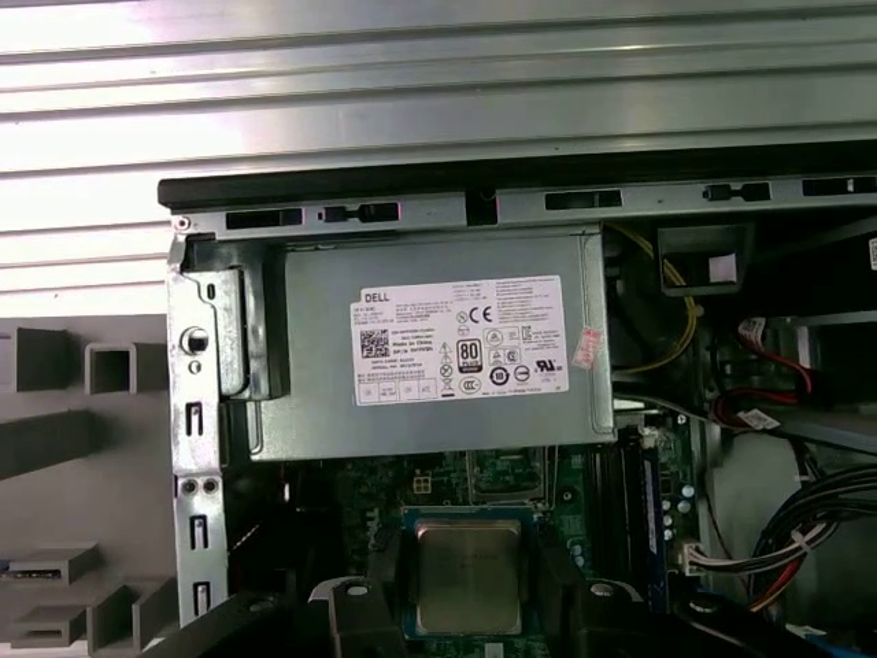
the power supply width (real) (m): 0.078
depth reading for the cpu (m): 0.149
longest side of the power supply (m): 0.115
the power supply camera depth (m): 0.198
direct distance the cpu seen at (469, 577)–the power supply seen at (439, 344) (m): 0.081
